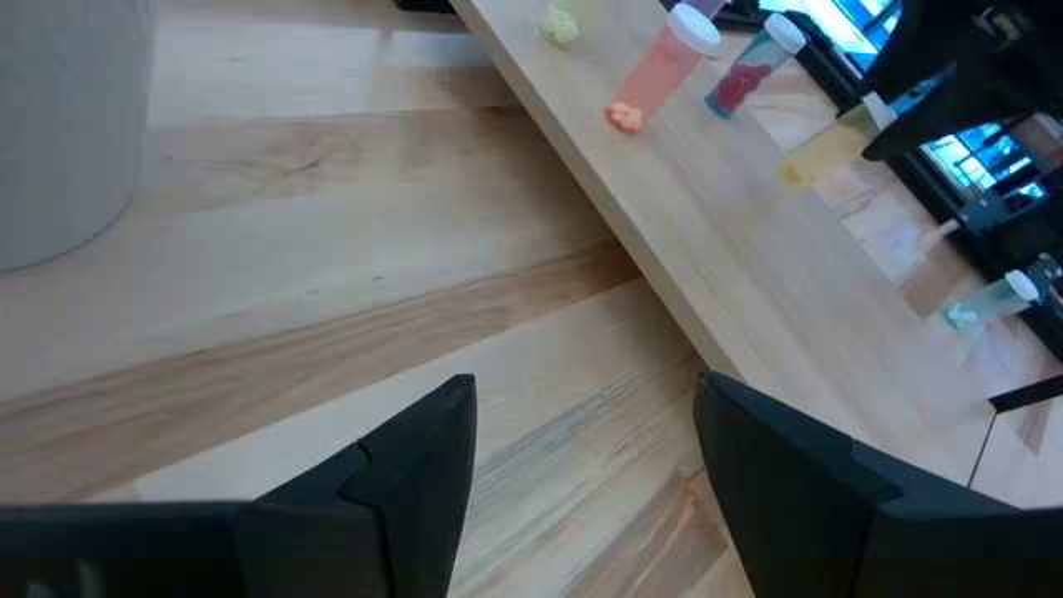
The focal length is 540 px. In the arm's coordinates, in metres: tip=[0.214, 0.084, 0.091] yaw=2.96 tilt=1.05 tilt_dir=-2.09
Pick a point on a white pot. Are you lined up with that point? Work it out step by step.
White pot: pixel (75, 42)
Going straight down, the gripper lands at: (414, 513)
Error right in the image ≈ -0.120 m
Error up in the image ≈ 0.079 m
Image right, in the arm's axes = (cos(yaw), sin(yaw)) = (cos(2.96), sin(2.96)) = (-0.984, 0.181)
Image up, in the arm's axes = (-sin(yaw), cos(yaw)) = (-0.181, -0.984)
Move = error right * image right + error up * image up = -0.120 * (-0.984, 0.181) + 0.079 * (-0.181, -0.984) = (0.104, -0.099) m
Target = tip + move = (0.214, 0.084) + (0.104, -0.099) = (0.318, -0.015) m
Distance to move = sqrt(0.104^2 + (-0.099)^2) = 0.144 m
Lined up (within 0.02 m)? 0.144 >= 0.02, so no
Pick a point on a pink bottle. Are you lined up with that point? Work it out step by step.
Pink bottle: pixel (688, 40)
Going straight down, the gripper lands at: (414, 513)
Error right in the image ≈ 0.068 m
Error up in the image ≈ 0.193 m
Image right, in the arm's axes = (cos(yaw), sin(yaw)) = (cos(2.96), sin(2.96)) = (-0.984, 0.181)
Image up, in the arm's axes = (-sin(yaw), cos(yaw)) = (-0.181, -0.984)
Move = error right * image right + error up * image up = 0.068 * (-0.984, 0.181) + 0.193 * (-0.181, -0.984) = (-0.102, -0.178) m
Target = tip + move = (0.214, 0.084) + (-0.102, -0.178) = (0.112, -0.094) m
Distance to move = sqrt((-0.102)^2 + (-0.178)^2) = 0.205 m
Lined up (within 0.02 m)? 0.205 >= 0.02, so no
